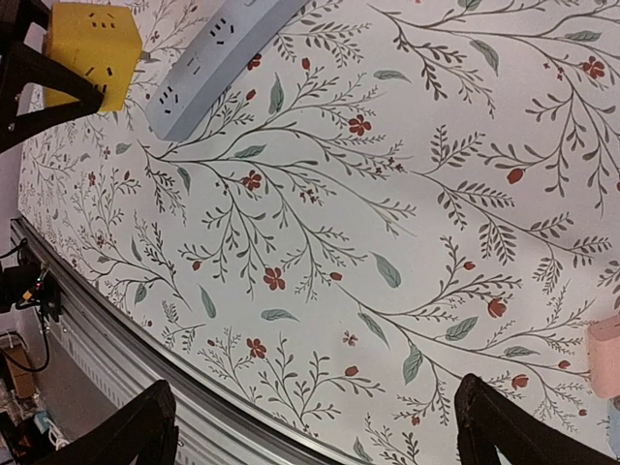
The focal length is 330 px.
Would a gripper nudging the yellow adapter cube at x=93, y=39 straight to the image's closest side edge push it left or right?
Answer: left
Which is horizontally closer to the image's left edge, the yellow adapter cube at x=93, y=39 or the pale blue-grey power strip at x=244, y=24?
Answer: the yellow adapter cube
